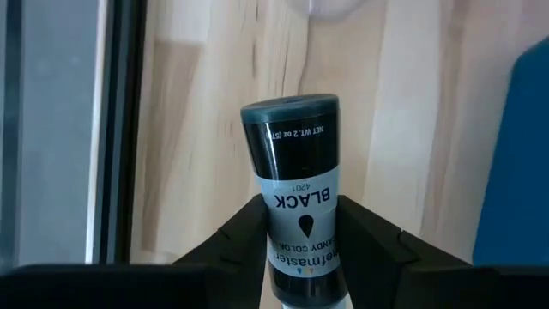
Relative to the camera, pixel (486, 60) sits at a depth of 19.4 cm.
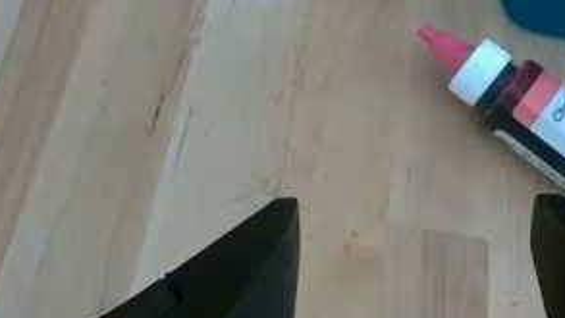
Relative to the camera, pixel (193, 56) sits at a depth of 27.0 cm.
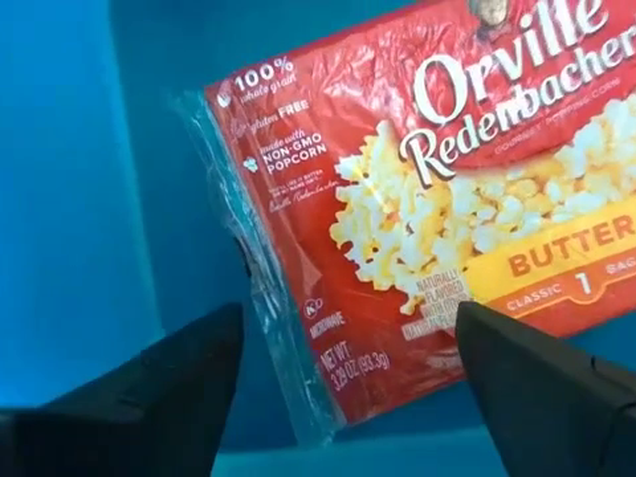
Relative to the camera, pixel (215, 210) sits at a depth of 12.1 cm.
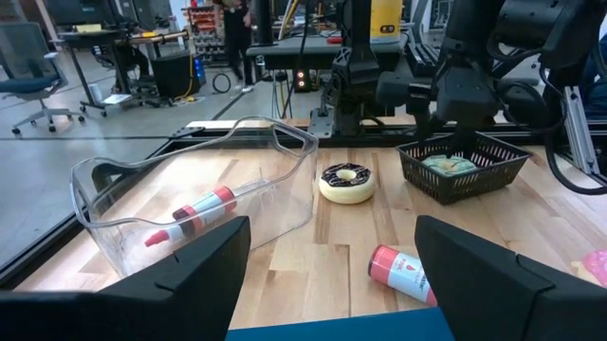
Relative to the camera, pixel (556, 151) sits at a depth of 53.7 cm.
